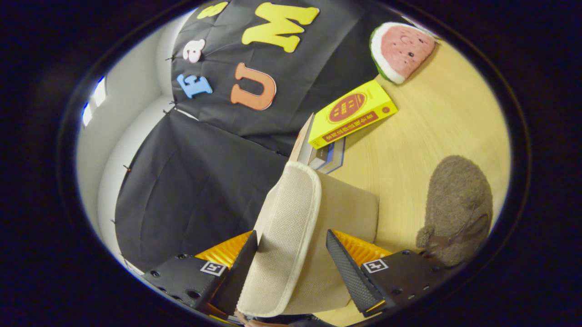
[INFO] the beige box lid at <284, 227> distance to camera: 12.6 centimetres
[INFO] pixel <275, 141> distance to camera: 101.7 centimetres
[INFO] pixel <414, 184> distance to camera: 15.4 centimetres
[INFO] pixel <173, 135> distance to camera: 100.0 centimetres
